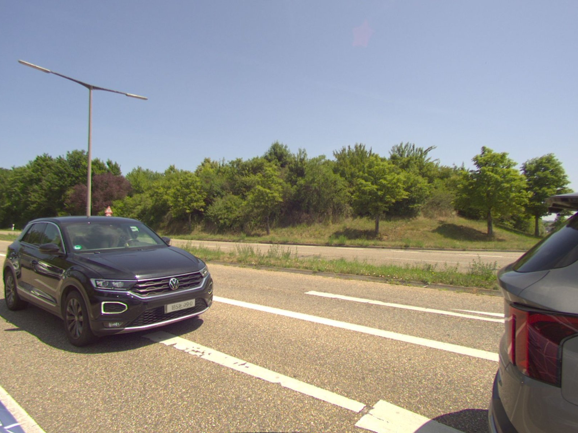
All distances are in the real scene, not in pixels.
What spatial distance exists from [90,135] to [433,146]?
3411 cm

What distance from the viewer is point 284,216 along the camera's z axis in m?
33.9

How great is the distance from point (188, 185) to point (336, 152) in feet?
49.9

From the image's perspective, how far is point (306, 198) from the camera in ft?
113

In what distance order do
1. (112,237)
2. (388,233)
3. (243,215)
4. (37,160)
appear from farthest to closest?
(37,160) > (243,215) > (388,233) > (112,237)

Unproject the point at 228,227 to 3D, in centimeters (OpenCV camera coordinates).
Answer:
(-593, 109, 3494)

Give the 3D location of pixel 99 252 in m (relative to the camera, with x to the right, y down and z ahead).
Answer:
(-3.10, 0.57, 5.76)

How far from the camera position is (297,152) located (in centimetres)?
3516

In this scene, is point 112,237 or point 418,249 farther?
point 418,249

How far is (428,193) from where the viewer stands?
32442mm

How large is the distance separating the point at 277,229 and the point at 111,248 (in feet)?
88.4

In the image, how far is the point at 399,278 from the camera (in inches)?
326

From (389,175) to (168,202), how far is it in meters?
23.9

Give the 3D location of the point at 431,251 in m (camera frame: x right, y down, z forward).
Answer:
(6.84, 1.64, 17.76)

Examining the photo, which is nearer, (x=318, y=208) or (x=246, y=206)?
(x=246, y=206)

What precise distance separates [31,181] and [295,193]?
54800 millimetres

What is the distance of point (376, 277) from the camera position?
8.69 meters

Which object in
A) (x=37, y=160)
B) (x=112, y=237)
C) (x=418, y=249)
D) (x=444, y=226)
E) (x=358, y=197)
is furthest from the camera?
(x=37, y=160)

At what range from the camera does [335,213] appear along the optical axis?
33401 mm

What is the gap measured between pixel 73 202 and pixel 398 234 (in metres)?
42.6

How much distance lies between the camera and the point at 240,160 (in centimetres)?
3907

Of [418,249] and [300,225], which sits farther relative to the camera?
[300,225]

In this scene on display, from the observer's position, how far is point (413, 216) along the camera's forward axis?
109ft
